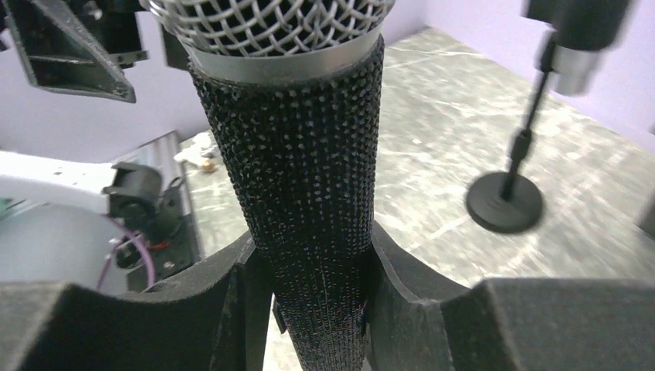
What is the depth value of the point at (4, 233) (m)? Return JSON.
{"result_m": 0.707}
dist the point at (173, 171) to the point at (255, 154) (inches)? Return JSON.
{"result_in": 28.5}
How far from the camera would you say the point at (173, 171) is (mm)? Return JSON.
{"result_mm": 718}
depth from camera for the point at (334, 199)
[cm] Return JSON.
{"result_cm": 8.5}
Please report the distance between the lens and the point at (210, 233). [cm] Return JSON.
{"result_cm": 59.6}
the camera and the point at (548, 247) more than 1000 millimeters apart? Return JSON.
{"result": false}
